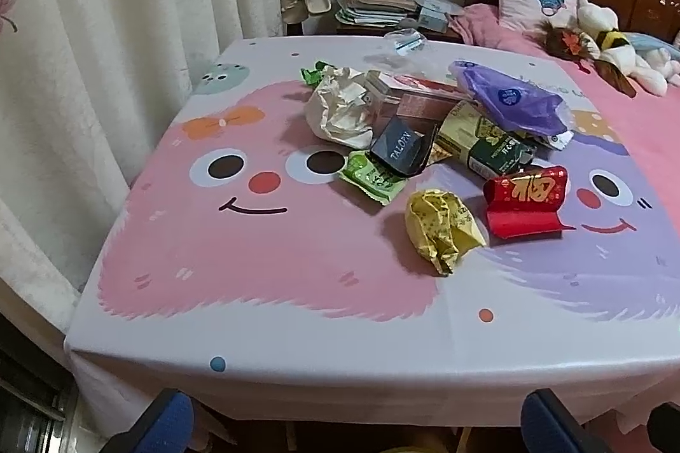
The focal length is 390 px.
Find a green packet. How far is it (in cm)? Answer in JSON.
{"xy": [371, 177], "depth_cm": 37.1}
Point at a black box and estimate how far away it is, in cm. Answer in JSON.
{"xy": [399, 149], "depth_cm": 37.9}
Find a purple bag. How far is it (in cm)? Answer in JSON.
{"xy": [509, 98], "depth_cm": 36.6}
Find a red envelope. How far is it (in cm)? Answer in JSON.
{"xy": [525, 202], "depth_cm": 34.7}
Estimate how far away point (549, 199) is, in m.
0.351
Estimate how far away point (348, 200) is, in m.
0.375
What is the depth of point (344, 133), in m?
0.404
